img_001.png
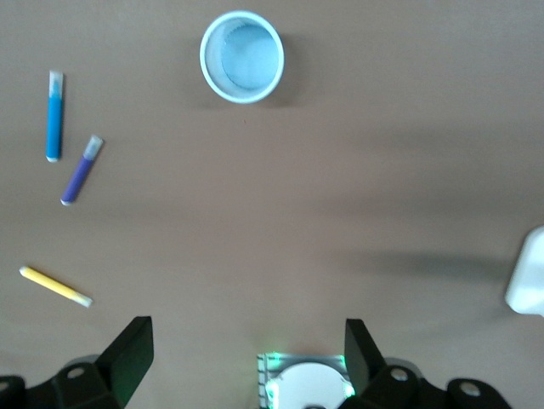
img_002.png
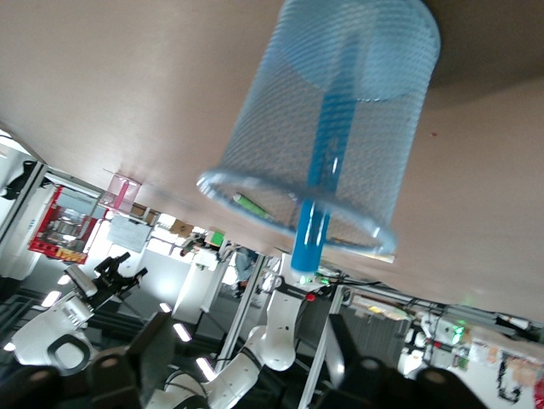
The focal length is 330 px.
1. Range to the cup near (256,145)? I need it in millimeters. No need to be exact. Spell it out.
One hundred thirteen millimetres
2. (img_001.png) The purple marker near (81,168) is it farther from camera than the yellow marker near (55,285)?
Nope
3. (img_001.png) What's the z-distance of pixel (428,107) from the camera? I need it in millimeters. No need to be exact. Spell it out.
Four hundred fifty-one millimetres
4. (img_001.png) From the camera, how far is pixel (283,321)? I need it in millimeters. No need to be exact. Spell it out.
Six hundred nineteen millimetres
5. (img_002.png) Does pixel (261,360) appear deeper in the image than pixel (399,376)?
Yep
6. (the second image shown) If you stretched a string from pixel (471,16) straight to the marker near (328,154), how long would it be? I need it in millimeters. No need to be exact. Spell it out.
Eighty-eight millimetres
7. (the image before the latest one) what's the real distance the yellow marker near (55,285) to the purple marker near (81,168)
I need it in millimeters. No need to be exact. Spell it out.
Two hundred forty-nine millimetres
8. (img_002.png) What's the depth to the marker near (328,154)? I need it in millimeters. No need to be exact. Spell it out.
One hundred eight millimetres
